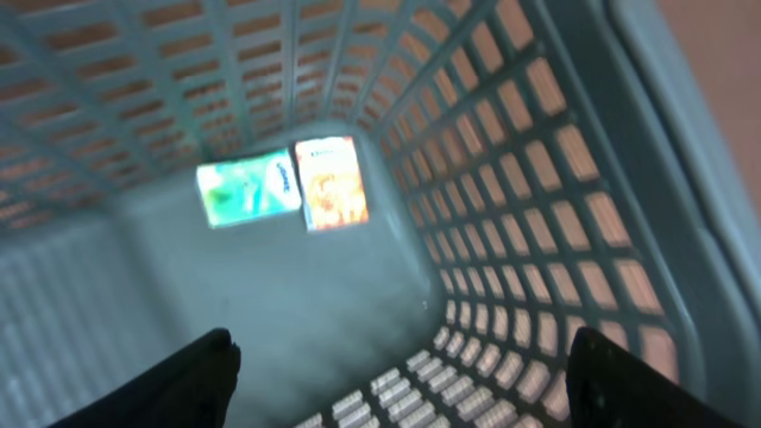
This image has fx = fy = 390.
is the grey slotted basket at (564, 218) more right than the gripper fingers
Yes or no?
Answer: Yes.
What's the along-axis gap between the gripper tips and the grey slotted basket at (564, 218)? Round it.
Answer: ~12 cm.
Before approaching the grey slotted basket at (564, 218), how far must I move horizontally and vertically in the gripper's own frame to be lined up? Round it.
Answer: 10 cm to the right; 2 cm down.
